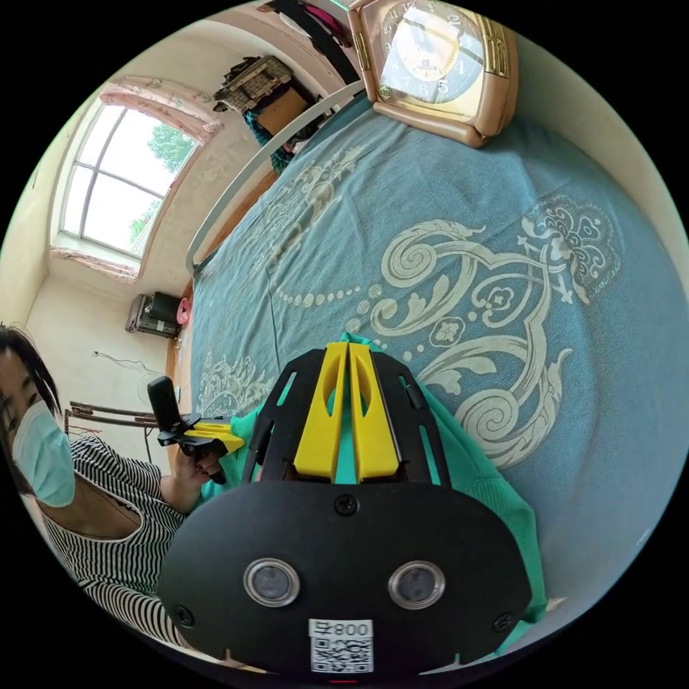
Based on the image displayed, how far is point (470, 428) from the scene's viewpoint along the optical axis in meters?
0.19

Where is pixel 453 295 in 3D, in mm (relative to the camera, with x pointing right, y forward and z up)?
(131, 225, 68)

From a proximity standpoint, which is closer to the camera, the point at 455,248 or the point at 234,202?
the point at 455,248

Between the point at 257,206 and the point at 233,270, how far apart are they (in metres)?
0.30

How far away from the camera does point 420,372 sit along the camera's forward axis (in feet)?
0.77

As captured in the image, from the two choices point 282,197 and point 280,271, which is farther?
point 282,197

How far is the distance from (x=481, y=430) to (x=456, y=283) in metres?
0.18

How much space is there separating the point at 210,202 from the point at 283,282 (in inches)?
147.73

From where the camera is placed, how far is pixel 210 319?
65.2 centimetres

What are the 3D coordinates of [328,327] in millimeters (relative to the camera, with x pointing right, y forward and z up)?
(-32, 328, 37)

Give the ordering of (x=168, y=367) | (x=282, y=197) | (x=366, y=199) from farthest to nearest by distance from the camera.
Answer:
(x=168, y=367), (x=282, y=197), (x=366, y=199)

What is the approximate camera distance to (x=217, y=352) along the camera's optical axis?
570 mm

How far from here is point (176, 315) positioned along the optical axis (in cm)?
363.4

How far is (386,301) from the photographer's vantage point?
27.7cm

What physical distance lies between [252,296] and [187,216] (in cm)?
383.6

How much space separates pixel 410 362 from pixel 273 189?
79.2 centimetres

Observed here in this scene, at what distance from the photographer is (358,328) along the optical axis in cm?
29.5

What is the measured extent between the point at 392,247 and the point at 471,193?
160 mm

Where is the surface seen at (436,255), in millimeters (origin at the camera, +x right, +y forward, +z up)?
(121, 243, 130)

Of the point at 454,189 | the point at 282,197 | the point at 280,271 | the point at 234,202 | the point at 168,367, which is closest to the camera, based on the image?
the point at 454,189

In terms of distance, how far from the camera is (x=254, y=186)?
8.243 feet

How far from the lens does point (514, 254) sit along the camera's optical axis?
180 mm

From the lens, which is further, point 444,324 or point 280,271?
point 280,271
